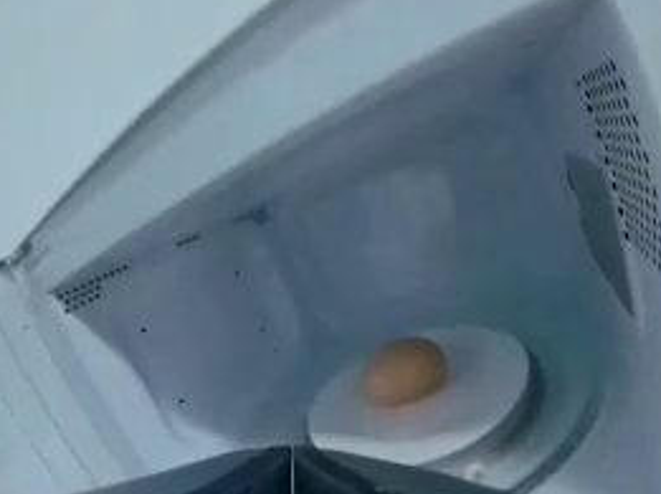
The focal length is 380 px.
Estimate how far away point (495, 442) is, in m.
0.181
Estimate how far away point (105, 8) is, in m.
0.730
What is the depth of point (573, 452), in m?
0.149
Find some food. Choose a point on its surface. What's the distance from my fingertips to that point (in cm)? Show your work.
Where the fingertips would meet: pixel (268, 444), depth ≈ 10.7 cm
Food: pixel (403, 371), depth ≈ 22.5 cm
Forward = object depth − fingertip depth = 22.5 − 10.7 = 11.8 cm
Right of the fingertips ≈ 7.5 cm
Down from the fingertips ≈ 1.2 cm
Straight-line distance = √(forward² + right² + down²) = √(11.8² + 7.5² + 1.2²) = 14.0 cm
